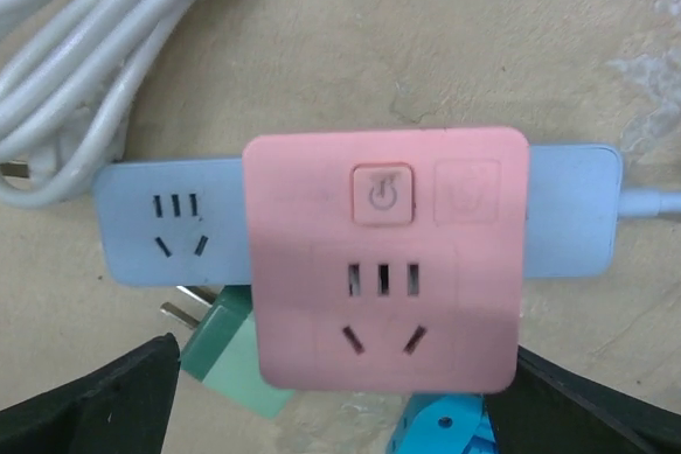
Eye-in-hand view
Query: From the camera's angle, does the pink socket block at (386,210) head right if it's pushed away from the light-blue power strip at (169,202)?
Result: yes
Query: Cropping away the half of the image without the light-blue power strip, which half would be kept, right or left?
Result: left
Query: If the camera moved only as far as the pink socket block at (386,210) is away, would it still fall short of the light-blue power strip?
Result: yes
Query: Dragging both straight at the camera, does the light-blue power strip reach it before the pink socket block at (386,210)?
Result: no
